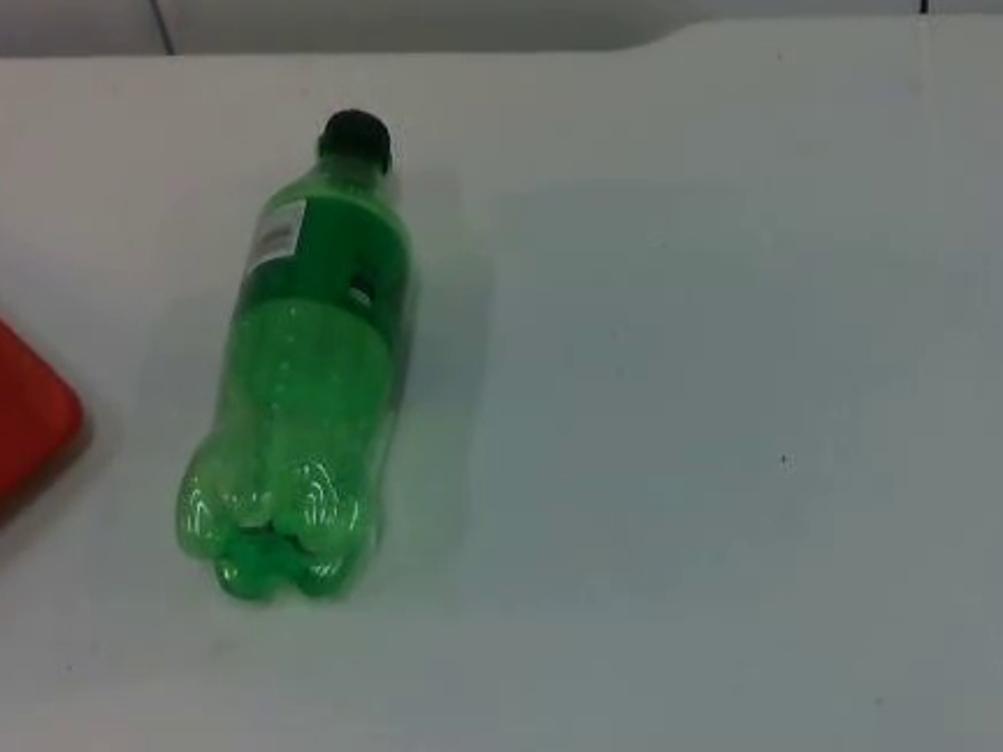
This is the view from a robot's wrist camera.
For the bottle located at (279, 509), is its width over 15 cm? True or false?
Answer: False
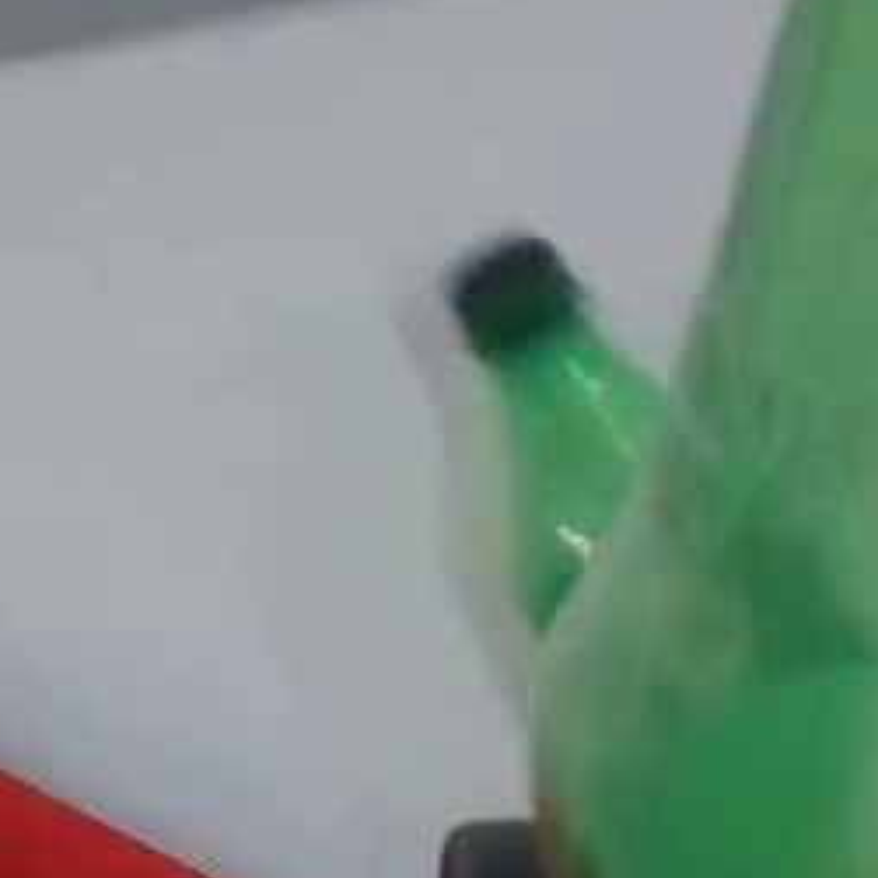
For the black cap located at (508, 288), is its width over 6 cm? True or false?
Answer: False
